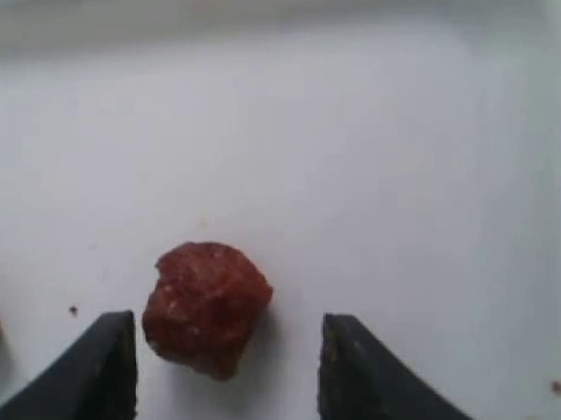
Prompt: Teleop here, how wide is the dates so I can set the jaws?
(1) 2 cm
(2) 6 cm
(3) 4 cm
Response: (1) 2 cm

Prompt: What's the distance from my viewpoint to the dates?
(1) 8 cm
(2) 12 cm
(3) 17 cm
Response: (2) 12 cm

